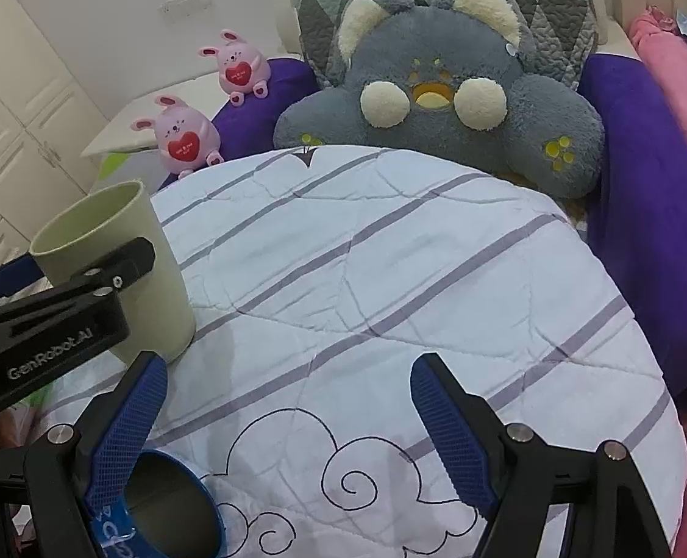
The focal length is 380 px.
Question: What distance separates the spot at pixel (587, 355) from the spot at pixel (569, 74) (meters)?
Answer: Around 0.680 meters, point to point.

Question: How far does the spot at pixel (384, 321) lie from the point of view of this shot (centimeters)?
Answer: 19.8 centimeters or so.

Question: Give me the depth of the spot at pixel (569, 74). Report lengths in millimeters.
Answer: The depth is 562 millimeters.

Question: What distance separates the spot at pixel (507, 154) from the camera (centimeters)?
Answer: About 58.4 centimeters.

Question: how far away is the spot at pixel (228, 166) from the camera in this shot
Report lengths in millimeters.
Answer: The camera is 328 millimeters from the spot at pixel (228, 166).

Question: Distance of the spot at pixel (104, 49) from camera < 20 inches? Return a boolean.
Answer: False

